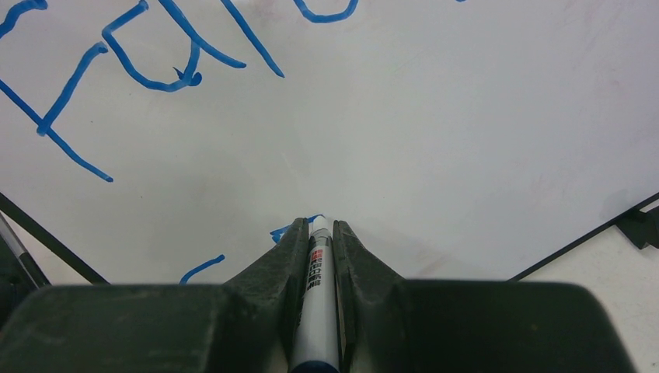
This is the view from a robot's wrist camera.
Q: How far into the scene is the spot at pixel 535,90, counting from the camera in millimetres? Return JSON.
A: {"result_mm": 192}
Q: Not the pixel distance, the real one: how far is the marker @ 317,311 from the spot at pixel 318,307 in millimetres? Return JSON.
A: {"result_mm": 2}
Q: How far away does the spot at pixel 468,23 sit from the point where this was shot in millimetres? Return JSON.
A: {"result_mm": 165}
